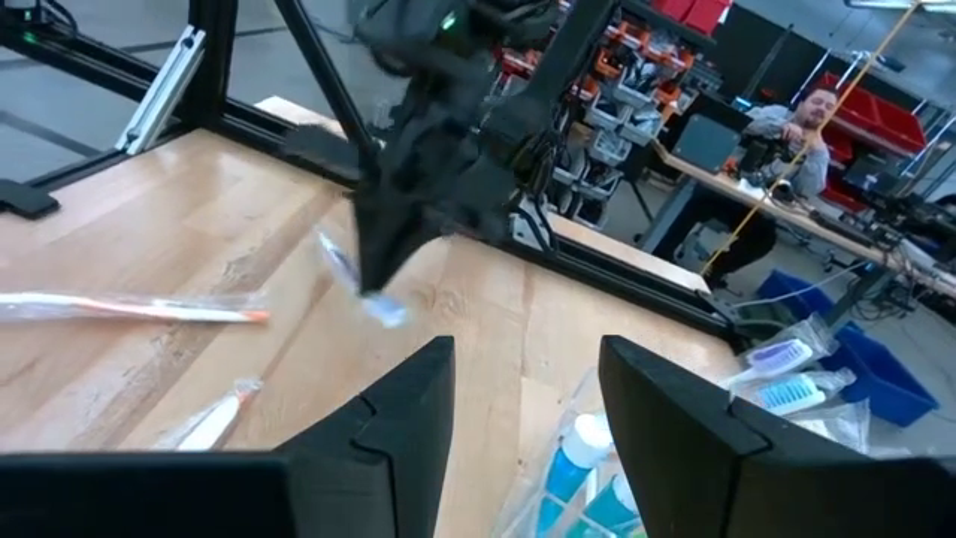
Q: would 20 cm of forward travel leave the gripper short of the holder at (599, 471)
Answer yes or no.
A: No.
Q: What move in the plane at right angles to the fingers makes the tool tip face the holder at (599, 471) head-on? Tell me briefly.
A: Go 6.0 cm right and 15.7 cm down.
